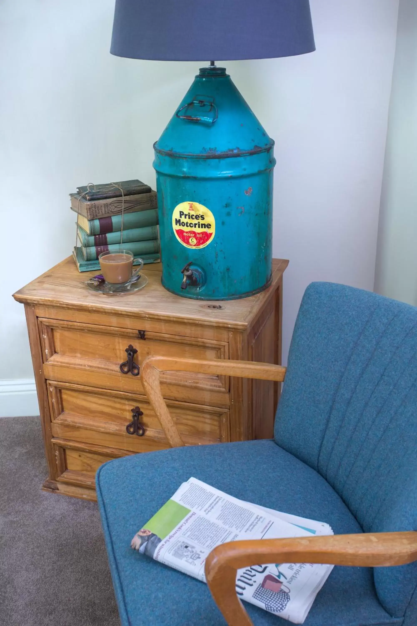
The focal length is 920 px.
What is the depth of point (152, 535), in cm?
160.3
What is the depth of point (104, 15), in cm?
219.9
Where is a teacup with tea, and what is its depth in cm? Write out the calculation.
Pixel: (119, 266)
Edge pixels: (99, 260), (139, 273)
Apparent size = √((139 − 99)² + (273 − 260)²) = 42 px
Real size ≈ 9.5 cm
Distance = focal length × real size / apparent size = 920 × 9.5 / 42 = 208.1 cm
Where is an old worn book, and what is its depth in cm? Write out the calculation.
Pixel: (97, 264)
Edge pixels: (75, 262), (160, 259)
Apparent size = √((160 − 75)² + (262 − 259)²) = 85 px
Real size ≈ 20.1 cm
Distance = focal length × real size / apparent size = 920 × 20.1 / 85 = 217.6 cm
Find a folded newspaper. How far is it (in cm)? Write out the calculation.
Pixel: (232, 523)
Edge pixels: (157, 512), (322, 583)
Apparent size = √((322 − 157)² + (583 − 512)²) = 180 px
Real size ≈ 31.4 cm
Distance = focal length × real size / apparent size = 920 × 31.4 / 180 = 160.5 cm
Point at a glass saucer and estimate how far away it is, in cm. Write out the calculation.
Pixel: (117, 287)
Edge pixels: (89, 288), (146, 283)
Apparent size = √((146 − 89)² + (288 − 283)²) = 57 px
Real size ≈ 13.1 cm
Distance = focal length × real size / apparent size = 920 × 13.1 / 57 = 211.4 cm
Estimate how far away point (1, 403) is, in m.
2.616
